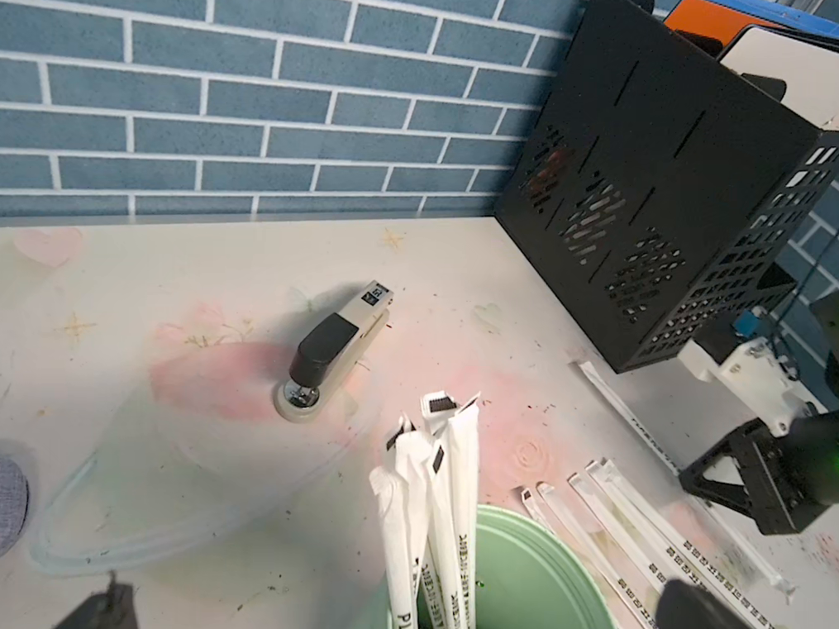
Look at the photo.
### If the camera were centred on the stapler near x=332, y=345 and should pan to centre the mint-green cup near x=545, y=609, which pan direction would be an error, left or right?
left

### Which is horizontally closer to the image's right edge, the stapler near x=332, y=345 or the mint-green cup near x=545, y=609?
the mint-green cup

